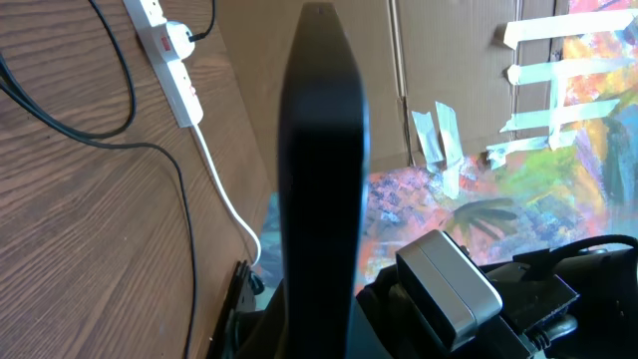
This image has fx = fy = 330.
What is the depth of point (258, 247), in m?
0.700
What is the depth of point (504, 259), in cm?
118.4
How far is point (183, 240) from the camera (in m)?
0.471
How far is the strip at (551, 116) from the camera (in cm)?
92.6
